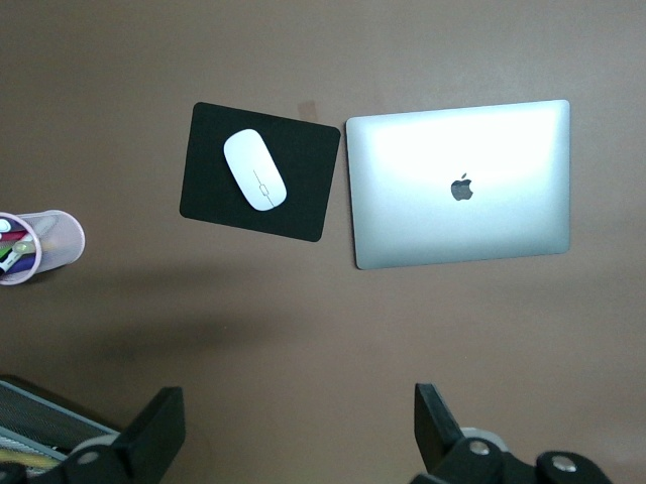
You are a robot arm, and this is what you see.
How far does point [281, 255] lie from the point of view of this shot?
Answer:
56.4 centimetres
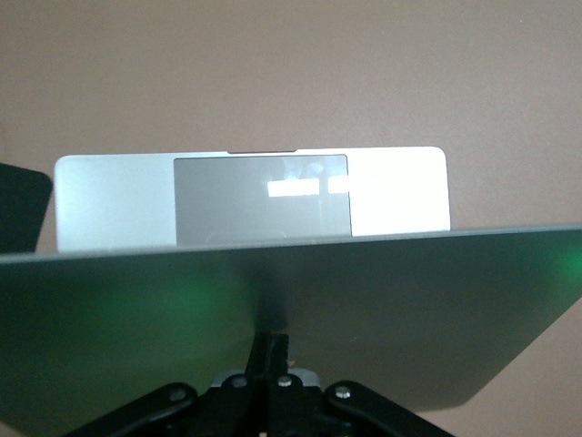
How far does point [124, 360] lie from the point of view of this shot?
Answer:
16.1 centimetres
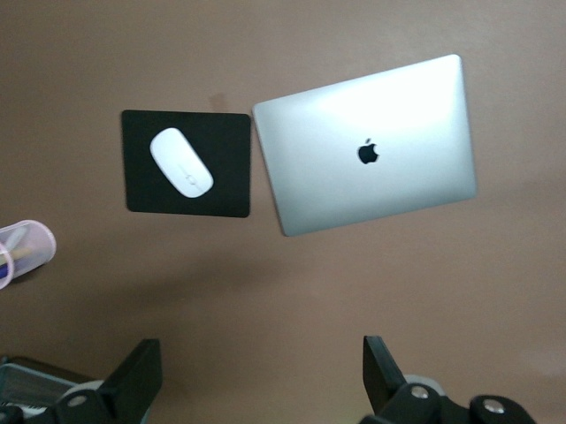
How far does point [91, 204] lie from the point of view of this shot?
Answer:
56.6 centimetres
